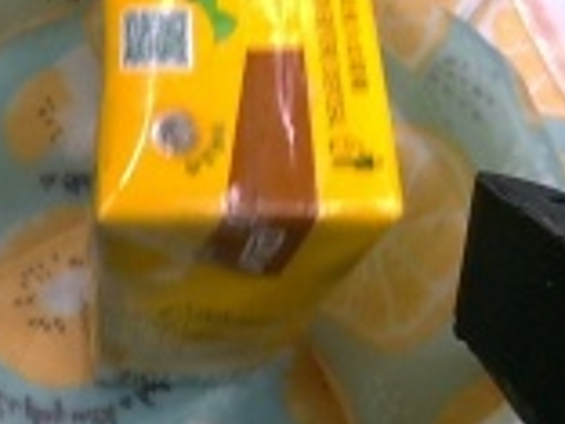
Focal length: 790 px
<question>Distance from camera: which is greater, the spot at pixel (x=153, y=9) or the spot at pixel (x=77, y=45)?</question>
<answer>The spot at pixel (x=77, y=45).</answer>
<question>Do you think the spot at pixel (x=280, y=106) or the spot at pixel (x=353, y=422) is closer to the camera?</question>
<answer>The spot at pixel (x=280, y=106).</answer>
<question>Depth to the spot at pixel (x=240, y=143), please. I need it in cm. Round it.</question>
<answer>10cm.</answer>
<question>which is nearer, the spot at pixel (x=172, y=378) or the spot at pixel (x=215, y=204)</question>
<answer>The spot at pixel (x=215, y=204).</answer>
